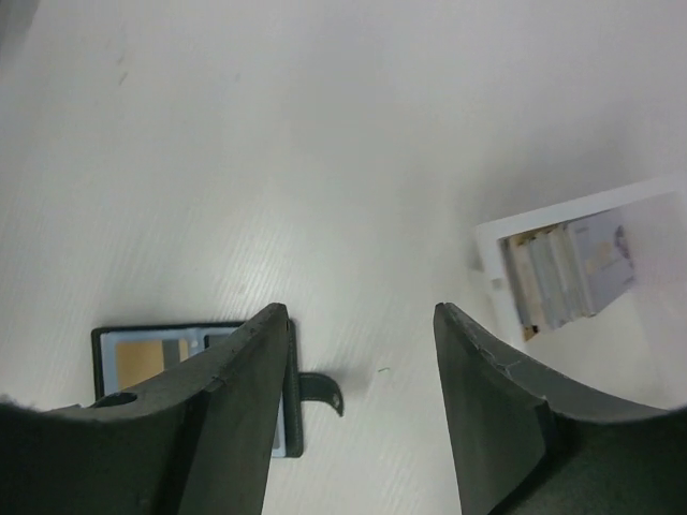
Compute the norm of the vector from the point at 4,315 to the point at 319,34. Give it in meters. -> 0.329
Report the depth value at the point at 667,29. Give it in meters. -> 0.314
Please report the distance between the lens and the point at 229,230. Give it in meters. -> 0.355
